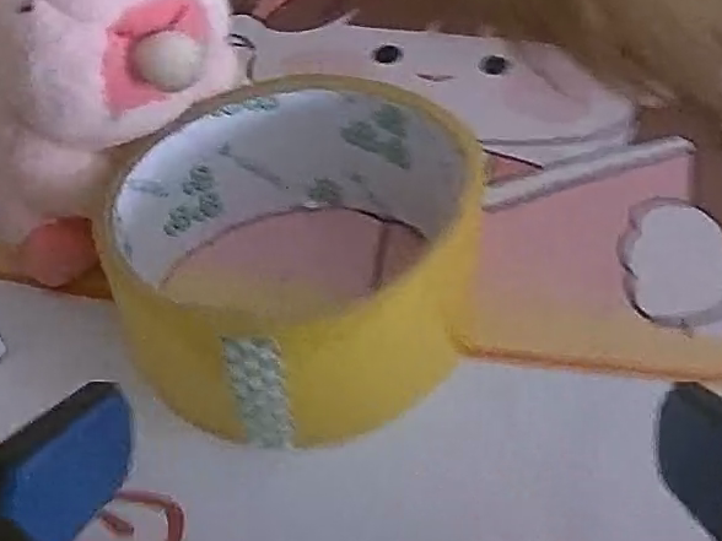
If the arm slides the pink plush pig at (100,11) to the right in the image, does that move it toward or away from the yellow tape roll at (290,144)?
toward
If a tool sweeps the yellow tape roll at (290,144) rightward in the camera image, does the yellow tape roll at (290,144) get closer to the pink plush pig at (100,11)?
no
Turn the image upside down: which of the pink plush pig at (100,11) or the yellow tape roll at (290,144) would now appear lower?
the pink plush pig
